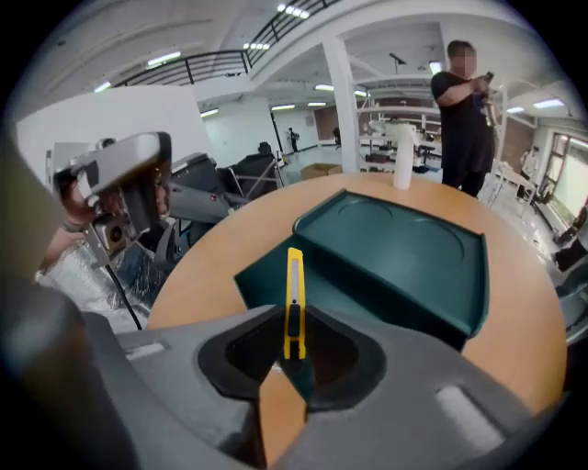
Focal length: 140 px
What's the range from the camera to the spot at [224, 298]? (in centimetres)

21.2 centimetres

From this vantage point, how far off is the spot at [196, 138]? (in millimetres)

1274 millimetres

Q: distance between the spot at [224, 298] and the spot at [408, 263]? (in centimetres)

27.0 centimetres

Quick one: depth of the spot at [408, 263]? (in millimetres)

121 millimetres

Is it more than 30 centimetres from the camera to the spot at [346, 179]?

yes

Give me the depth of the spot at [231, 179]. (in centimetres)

116.6 centimetres

